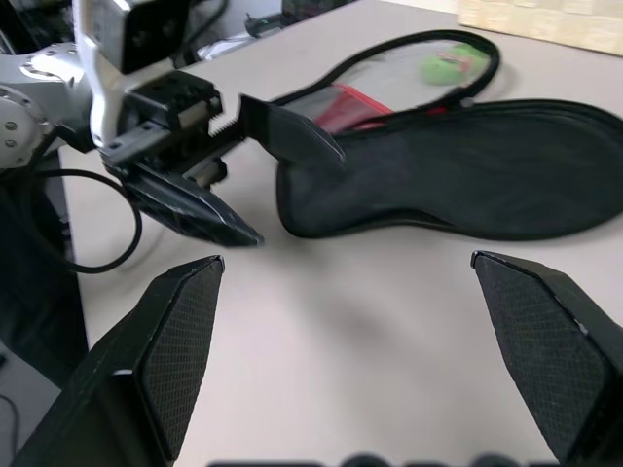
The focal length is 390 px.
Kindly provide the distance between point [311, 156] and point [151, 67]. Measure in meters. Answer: Roughly 0.099 meters in a straight line.
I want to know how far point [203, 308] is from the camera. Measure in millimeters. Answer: About 90 millimeters from the camera.
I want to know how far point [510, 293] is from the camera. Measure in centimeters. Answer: It's about 8.6 centimeters away.
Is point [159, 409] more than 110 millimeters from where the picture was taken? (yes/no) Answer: No
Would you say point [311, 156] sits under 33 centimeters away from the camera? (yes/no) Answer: Yes
